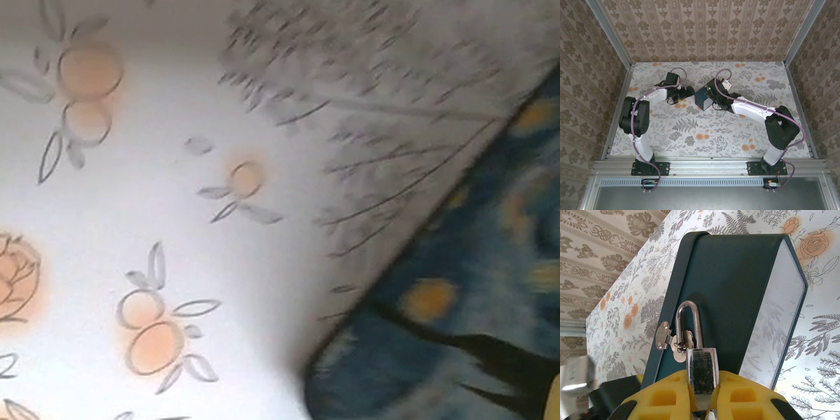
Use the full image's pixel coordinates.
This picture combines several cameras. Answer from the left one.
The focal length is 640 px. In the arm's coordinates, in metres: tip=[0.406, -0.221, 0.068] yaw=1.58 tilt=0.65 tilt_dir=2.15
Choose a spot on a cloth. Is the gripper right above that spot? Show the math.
Cloth: at (48, 23)
Where the gripper would land: (130, 311)
Gap right in the picture ≈ -0.014 m
Gap up in the picture ≈ 0.059 m
Picture right, in the arm's axes = (cos(yaw), sin(yaw)) = (cos(1.58), sin(1.58)) = (-0.009, 1.000)
Picture up, in the arm's axes = (-sin(yaw), cos(yaw)) = (-1.000, -0.009)
Move = gap right · picture right + gap up · picture up = -0.014 · (-0.009, 1.000) + 0.059 · (-1.000, -0.009) = (-0.059, -0.015) m
Goal = tip + move = (0.406, -0.221) + (-0.059, -0.015) = (0.347, -0.236) m
Length of the move = √((-0.059)² + (-0.015)²) = 0.061 m
Lined up (within 0.02 m)? 0.061 ≥ 0.02, so no
